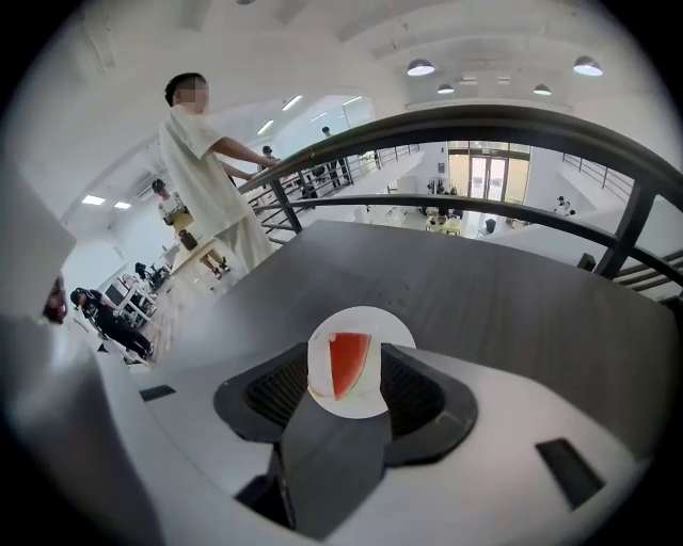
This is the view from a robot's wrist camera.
Determine whether the spot at pixel column 281, row 362 or the spot at pixel column 332, row 267 is closer to the camera. Answer: the spot at pixel column 281, row 362
What's the distance to the spot at pixel column 358, row 227 from the camera position? Roughly is fine. Answer: 44 centimeters
Depth of the spot at pixel column 221, row 236 from the viewer? Roughly is fine. Answer: 68 centimeters
Between the spot at pixel column 334, row 145 and the spot at pixel column 397, row 124, what's closest to the camera? Answer: the spot at pixel column 397, row 124
Checking: how far is the spot at pixel column 335, row 261 from my camera right now? Roughly is fine. Answer: 36 centimeters
How far does the spot at pixel column 335, row 261 sit from the spot at pixel column 358, row 227? Roughly is fine. Answer: 14 centimeters
